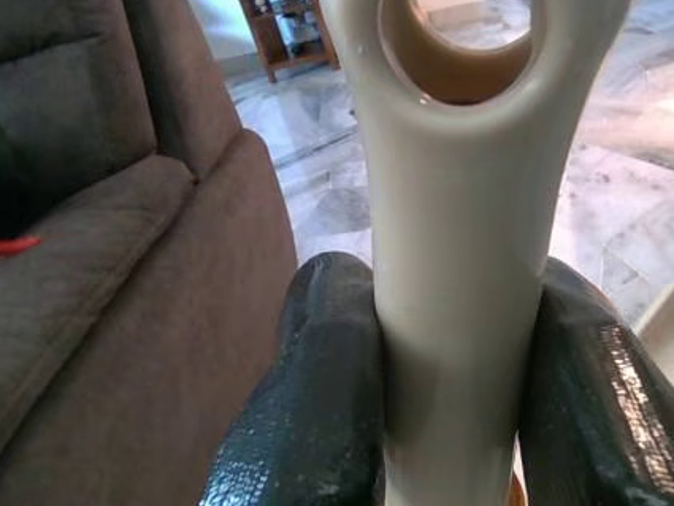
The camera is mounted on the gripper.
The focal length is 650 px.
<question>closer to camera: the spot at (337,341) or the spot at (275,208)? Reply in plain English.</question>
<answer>Pretty sure it's the spot at (337,341).</answer>
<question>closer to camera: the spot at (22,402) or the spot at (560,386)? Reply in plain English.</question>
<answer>Pretty sure it's the spot at (560,386).</answer>
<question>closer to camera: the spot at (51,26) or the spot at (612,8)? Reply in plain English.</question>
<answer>Pretty sure it's the spot at (612,8).</answer>
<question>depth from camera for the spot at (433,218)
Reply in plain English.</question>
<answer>Estimated at 67 millimetres.</answer>
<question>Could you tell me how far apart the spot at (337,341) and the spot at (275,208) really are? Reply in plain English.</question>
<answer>roughly 1090 millimetres</answer>
